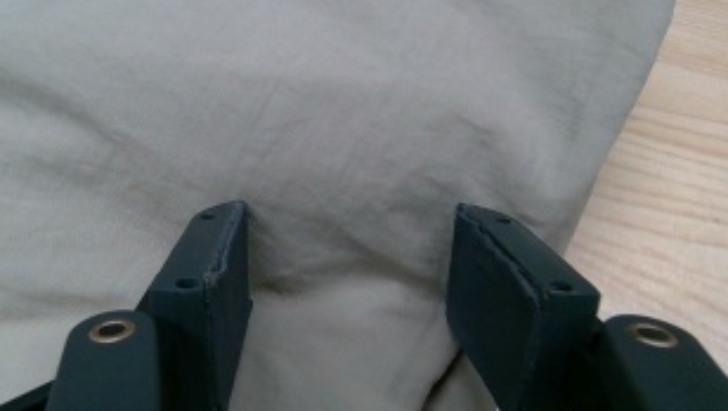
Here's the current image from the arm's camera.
What distance is the spot at pixel column 710, row 138 from the camera at? Answer in centimeters.
Answer:
14.8 cm
What distance is the spot at pixel column 530, row 53 from the camera at? Answer in centimeters.
Answer:
12.5 cm
What distance is the spot at pixel column 719, row 131 from the camera at? Answer in centimeters.
Answer:
15.0 cm
What distance is the spot at pixel column 637, row 12 from the camera at? Answer in centimeters.
Answer:
13.0 cm
What distance is the spot at pixel column 280, row 79 from the camera at? Answer in centimeters.
Answer:
10.9 cm
What distance is the spot at pixel column 473, row 272 from the camera at? Answer in centimeters.
Answer:
9.1 cm
What depth would a depth sensor at the camera report for the spot at pixel column 169, row 272? Answer in centimeters.
Answer:
7.3 cm
